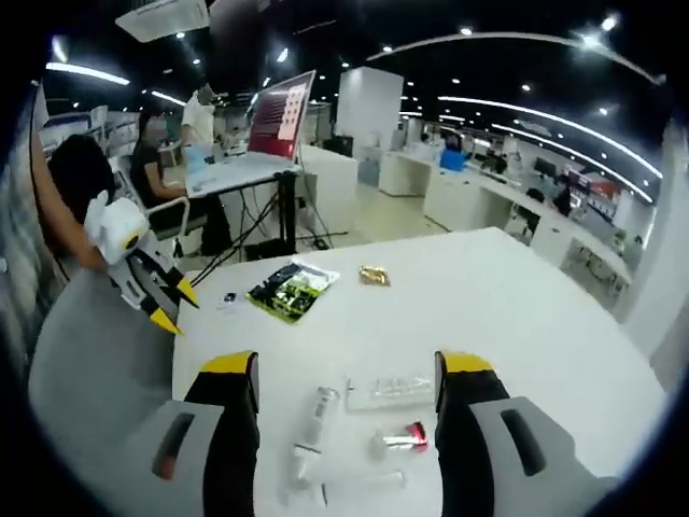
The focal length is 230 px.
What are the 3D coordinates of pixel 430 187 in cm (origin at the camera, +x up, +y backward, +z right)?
(88.9, -281.0, 111.8)

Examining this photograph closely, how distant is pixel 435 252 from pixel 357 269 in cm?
25.3

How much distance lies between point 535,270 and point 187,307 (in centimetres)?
96.9

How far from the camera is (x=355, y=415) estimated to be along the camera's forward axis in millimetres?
226

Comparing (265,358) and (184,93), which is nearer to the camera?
(265,358)

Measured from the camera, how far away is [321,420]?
0.19m

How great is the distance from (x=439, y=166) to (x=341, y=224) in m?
1.66

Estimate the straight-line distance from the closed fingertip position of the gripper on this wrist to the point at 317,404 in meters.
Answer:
0.15

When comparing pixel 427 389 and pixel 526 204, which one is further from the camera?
pixel 526 204

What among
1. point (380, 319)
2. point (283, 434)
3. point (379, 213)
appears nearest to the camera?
point (283, 434)

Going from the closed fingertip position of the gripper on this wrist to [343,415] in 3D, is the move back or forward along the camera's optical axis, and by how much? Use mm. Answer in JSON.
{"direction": "forward", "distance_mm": 97}

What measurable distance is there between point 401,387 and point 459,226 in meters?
2.66

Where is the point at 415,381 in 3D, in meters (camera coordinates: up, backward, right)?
(-0.177, -0.271, 0.096)

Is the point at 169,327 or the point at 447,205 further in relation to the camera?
the point at 447,205

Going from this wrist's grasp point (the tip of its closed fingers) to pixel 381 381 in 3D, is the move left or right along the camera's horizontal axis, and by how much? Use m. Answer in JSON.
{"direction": "right", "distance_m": 0.036}

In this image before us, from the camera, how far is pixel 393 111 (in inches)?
159.46

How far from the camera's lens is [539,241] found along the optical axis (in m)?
1.53

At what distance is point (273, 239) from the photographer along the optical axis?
1852mm

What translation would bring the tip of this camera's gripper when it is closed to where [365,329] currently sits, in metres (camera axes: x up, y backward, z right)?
(-0.065, -0.226, 0.020)

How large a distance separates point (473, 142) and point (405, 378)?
6.12 meters

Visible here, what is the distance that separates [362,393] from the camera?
254mm

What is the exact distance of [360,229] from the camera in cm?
242.7

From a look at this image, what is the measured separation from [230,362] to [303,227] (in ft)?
7.09

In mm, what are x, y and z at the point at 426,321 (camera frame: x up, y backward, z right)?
(-120, -377, 144)

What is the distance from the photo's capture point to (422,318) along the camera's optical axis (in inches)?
15.09

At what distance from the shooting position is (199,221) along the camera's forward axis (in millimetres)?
1222

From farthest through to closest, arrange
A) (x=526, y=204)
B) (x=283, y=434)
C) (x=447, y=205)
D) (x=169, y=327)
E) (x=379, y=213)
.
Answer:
(x=379, y=213)
(x=447, y=205)
(x=526, y=204)
(x=169, y=327)
(x=283, y=434)
